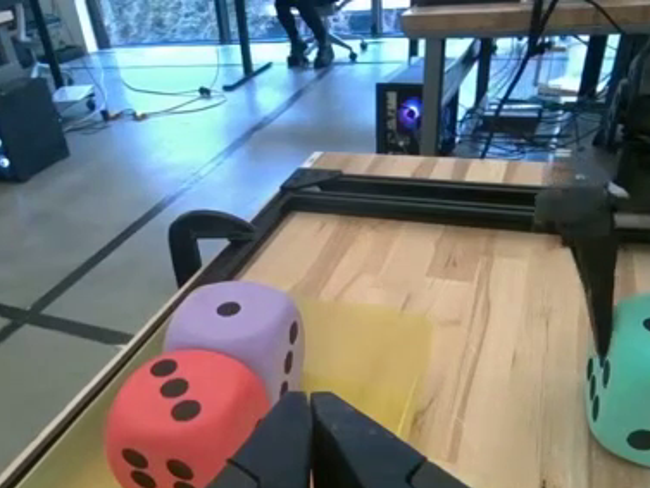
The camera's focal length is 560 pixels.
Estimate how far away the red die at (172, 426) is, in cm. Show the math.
True size: about 9.9 cm
Edges: (122, 486), (229, 358)
Size in the image = sqrt((229 - 122)^2 + (486 - 358)^2) = 167 px
Depth = focal length * true size / size in the image = 560 * 9.9 / 167 = 33.2 cm
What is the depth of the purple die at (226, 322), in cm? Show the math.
True size: about 9.4 cm
Edges: (183, 302), (303, 359)
Size in the image = sqrt((303 - 183)^2 + (359 - 302)^2) = 133 px
Depth = focal length * true size / size in the image = 560 * 9.4 / 133 = 39.6 cm
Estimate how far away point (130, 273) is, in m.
2.361
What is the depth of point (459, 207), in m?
0.602
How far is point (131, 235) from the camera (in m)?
2.649
